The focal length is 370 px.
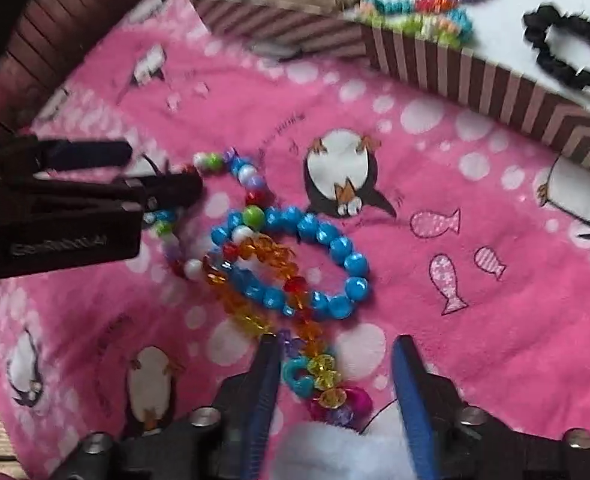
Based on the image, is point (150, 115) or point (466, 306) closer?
point (466, 306)

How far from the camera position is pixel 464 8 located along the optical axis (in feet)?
0.60

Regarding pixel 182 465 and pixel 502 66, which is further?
pixel 502 66

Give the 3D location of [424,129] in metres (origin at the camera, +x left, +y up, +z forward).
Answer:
(-0.060, 0.052, 0.161)

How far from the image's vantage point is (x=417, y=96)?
0.17m

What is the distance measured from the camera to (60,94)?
0.957 ft

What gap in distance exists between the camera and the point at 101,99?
256 mm

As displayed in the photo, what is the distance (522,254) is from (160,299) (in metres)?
0.16

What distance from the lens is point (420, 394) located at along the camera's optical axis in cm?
8.4

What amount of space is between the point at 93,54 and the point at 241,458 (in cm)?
38.6

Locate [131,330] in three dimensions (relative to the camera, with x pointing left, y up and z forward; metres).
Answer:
(0.083, -0.044, 0.169)

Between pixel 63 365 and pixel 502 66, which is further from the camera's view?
pixel 63 365

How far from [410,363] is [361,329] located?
0.130 feet

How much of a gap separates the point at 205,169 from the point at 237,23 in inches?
4.38

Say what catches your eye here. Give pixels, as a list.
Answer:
- orange bead strand [265,282]

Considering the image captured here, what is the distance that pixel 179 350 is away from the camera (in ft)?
0.52

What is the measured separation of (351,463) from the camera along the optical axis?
0.306 ft

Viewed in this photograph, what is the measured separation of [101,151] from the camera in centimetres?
20.0
